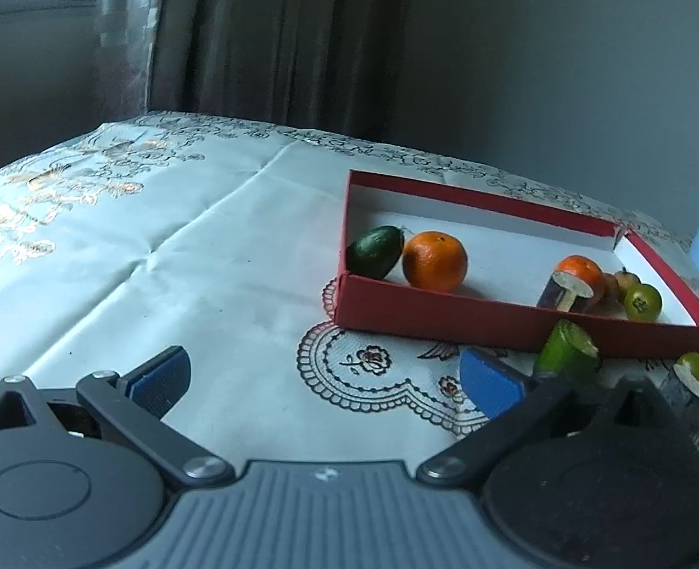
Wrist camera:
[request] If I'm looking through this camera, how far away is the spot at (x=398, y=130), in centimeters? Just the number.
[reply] 128
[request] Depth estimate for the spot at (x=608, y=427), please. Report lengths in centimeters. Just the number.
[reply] 7
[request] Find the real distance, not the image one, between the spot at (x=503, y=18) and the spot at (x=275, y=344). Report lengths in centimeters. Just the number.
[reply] 118
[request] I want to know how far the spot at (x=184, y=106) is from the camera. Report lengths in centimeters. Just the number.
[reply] 67
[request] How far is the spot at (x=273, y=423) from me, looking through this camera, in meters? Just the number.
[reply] 0.17
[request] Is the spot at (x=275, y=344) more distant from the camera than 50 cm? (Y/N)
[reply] N
